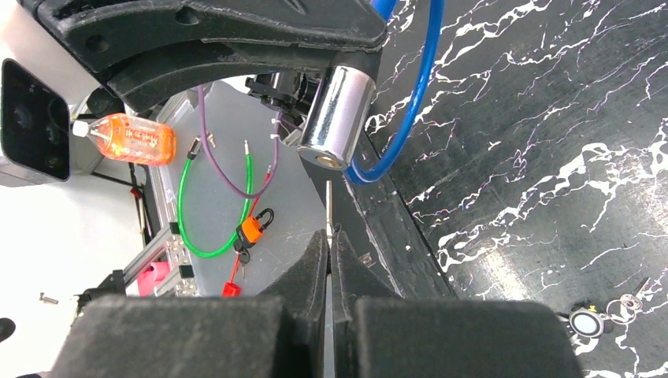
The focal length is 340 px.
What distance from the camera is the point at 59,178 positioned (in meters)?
0.148

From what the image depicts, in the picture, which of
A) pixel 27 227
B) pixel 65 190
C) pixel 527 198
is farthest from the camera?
pixel 65 190

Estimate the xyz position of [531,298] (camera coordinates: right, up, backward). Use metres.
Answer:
(0.213, -0.115, -0.367)

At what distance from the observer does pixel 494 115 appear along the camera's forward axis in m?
0.409

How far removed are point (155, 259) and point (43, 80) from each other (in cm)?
78.8

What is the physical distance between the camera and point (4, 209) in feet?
6.290

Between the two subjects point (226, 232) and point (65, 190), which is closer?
point (226, 232)

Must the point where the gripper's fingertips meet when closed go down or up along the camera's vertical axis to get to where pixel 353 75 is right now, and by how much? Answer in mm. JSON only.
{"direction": "up", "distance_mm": 69}

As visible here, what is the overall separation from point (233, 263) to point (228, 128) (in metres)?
0.280

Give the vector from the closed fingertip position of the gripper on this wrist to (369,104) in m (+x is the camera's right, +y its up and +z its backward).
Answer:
(0.017, 0.058, -0.002)

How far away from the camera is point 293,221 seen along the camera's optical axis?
0.586 m

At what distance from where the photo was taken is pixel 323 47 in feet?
0.478

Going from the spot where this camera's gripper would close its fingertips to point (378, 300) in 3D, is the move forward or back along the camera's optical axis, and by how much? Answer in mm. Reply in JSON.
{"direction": "back", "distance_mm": 115}

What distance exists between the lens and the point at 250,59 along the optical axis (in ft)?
0.520

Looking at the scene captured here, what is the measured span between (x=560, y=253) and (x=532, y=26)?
26.0cm

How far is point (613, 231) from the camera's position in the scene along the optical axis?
13.06 inches

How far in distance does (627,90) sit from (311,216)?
424 mm

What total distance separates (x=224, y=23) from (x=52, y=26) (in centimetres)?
5.5

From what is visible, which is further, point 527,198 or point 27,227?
point 27,227

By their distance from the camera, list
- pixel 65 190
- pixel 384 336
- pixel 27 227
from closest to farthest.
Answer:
1. pixel 384 336
2. pixel 27 227
3. pixel 65 190

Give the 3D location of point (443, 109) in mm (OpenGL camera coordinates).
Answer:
(144, 110, -448)

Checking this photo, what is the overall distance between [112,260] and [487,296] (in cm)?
251.6

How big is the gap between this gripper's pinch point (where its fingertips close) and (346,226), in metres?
0.369

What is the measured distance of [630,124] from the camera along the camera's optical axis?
332mm

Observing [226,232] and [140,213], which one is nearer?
[226,232]

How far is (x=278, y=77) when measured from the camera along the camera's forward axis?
1.487ft

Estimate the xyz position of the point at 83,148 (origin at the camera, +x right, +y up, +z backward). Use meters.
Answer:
(-1.528, 0.269, -2.060)
